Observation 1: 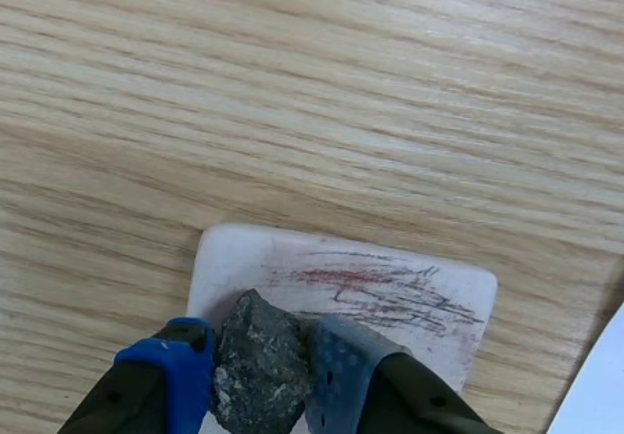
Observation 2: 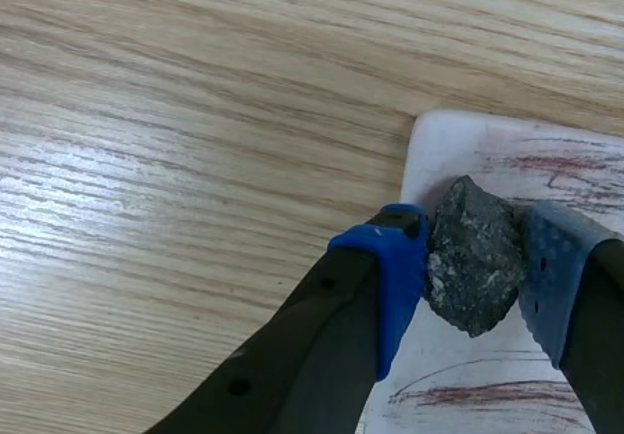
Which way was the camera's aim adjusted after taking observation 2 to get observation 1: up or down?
up

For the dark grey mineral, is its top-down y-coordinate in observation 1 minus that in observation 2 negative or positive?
positive

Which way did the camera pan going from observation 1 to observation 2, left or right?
left

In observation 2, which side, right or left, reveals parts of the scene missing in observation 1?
left

